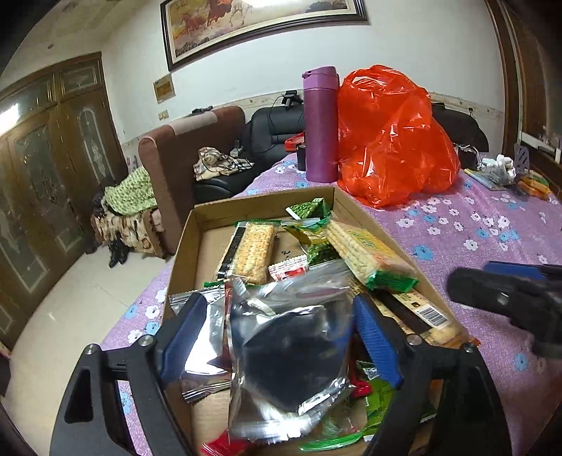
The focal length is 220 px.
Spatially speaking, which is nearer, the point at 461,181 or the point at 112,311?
the point at 461,181

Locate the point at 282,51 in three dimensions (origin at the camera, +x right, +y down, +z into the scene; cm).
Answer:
(1.8, -147.5, 124.6)

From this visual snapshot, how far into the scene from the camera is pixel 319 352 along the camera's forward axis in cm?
9.0

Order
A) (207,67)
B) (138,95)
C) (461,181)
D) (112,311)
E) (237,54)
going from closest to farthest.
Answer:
(461,181), (112,311), (237,54), (207,67), (138,95)

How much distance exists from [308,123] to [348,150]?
0.323 feet

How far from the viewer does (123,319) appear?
0.607 ft

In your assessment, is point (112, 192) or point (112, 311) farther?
point (112, 192)

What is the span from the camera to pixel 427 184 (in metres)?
0.295

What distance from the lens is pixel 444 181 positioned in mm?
291

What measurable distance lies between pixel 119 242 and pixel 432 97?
9.655 feet

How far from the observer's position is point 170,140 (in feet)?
3.361

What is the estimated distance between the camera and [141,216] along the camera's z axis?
1381 millimetres

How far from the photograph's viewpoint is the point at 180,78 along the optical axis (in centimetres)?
158.3

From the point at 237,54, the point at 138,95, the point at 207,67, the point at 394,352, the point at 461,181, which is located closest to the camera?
the point at 394,352

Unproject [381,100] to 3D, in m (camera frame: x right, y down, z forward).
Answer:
(0.171, -0.229, 0.283)

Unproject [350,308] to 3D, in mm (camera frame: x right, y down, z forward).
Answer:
(37, 38, 105)

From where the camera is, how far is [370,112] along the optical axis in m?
0.313

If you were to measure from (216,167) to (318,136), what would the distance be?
1042mm

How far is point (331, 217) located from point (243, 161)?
130.4 centimetres

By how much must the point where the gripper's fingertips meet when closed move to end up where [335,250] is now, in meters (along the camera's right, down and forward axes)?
(0.054, -0.021, 0.072)

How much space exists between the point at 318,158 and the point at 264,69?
161.7 cm

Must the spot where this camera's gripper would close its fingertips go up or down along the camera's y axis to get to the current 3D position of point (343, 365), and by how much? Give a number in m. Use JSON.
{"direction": "down", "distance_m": 0.027}

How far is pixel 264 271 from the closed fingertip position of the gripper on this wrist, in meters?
0.070

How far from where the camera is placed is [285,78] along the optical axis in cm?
140.5

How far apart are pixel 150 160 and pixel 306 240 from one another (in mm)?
1194

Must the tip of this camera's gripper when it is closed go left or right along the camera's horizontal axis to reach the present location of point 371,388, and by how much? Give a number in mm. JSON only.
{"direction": "right", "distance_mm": 59}

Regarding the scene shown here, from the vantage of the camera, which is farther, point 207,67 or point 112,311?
point 207,67
